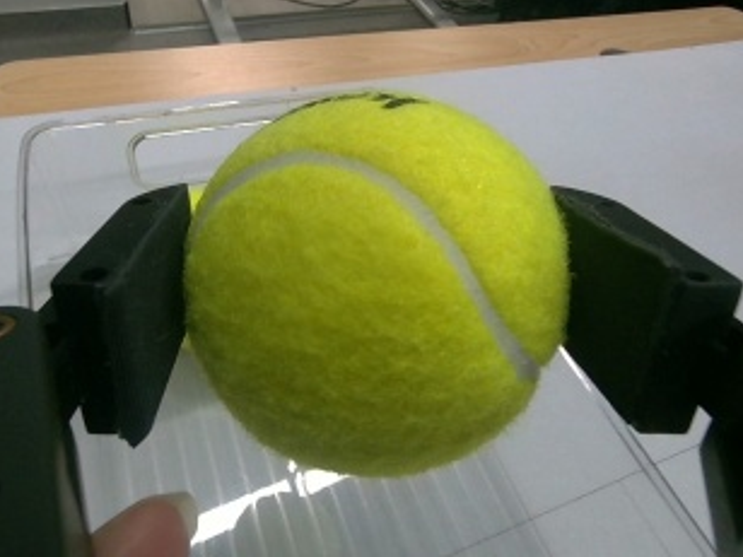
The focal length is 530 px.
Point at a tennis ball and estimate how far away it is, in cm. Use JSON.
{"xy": [377, 278], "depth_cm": 7.7}
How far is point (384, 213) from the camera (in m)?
0.08
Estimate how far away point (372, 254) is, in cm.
7.7
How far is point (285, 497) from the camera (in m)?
0.20
